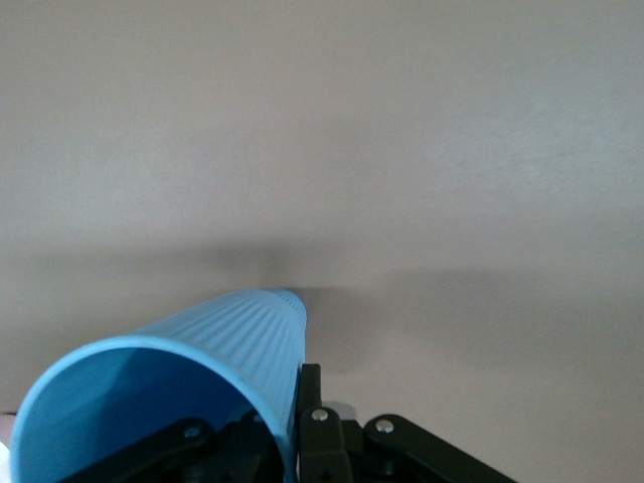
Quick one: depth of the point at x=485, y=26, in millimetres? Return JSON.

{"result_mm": 322}

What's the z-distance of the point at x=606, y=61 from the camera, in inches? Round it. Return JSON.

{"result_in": 12}

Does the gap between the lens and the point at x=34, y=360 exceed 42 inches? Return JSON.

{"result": false}

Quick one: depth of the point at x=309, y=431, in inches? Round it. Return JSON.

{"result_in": 4}

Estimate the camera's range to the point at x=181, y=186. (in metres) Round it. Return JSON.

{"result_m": 0.38}

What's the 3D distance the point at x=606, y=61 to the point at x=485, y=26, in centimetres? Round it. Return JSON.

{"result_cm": 10}

